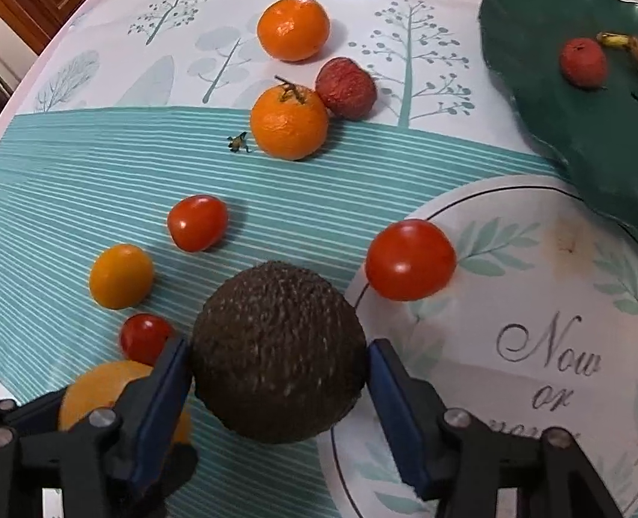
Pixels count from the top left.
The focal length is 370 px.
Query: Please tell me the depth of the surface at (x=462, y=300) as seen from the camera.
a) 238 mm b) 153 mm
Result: b
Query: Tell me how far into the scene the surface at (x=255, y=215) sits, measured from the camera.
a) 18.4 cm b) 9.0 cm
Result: a
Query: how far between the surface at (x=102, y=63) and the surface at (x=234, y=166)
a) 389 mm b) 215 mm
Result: b
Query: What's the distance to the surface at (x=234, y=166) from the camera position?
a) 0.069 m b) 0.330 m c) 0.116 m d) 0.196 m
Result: d
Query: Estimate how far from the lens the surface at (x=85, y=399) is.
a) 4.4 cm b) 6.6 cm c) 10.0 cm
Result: c
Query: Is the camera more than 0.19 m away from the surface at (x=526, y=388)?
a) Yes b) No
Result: b
